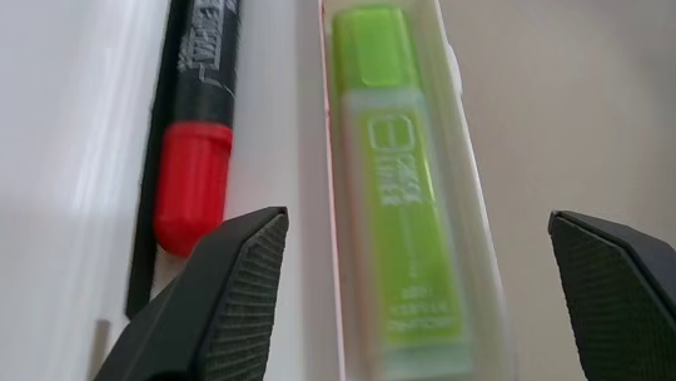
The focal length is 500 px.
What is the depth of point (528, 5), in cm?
20.4
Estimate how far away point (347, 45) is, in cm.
14.5
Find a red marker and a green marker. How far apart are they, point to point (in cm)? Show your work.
Red marker: at (199, 137), depth: about 12.4 cm
Green marker: at (407, 275), depth: about 11.1 cm
Gap in the image plane: about 6.1 cm
Depth gap = 12.4 - 11.1 = 1.3 cm
Straight-line distance = sqrt(gap in the image plane^2 + depth gap^2) = sqrt(6.1^2 + 1.3^2) = 6.2 cm
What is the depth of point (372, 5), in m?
0.156
